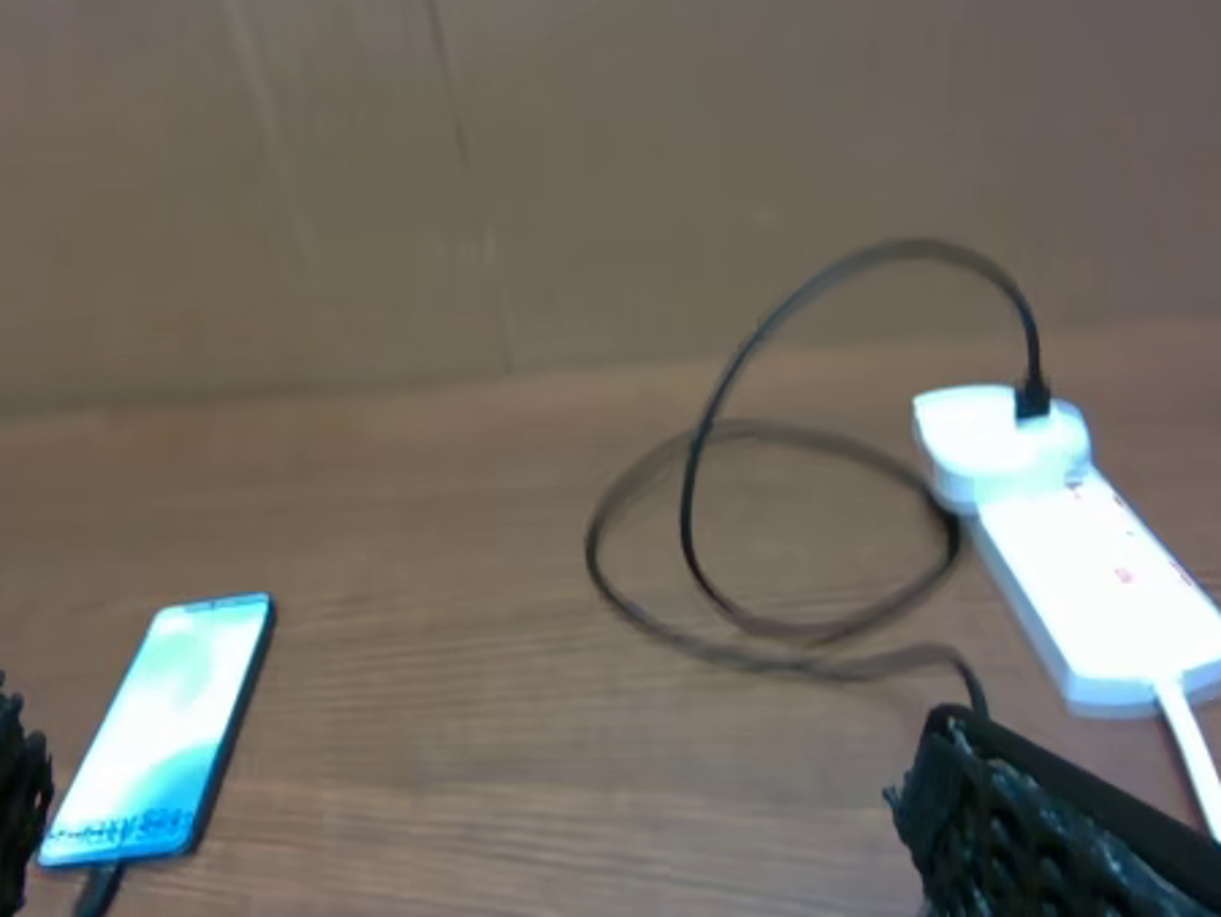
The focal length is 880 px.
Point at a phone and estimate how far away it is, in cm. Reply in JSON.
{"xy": [137, 804], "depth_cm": 39.3}
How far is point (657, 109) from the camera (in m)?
0.57
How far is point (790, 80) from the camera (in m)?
0.54
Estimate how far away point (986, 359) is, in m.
0.56
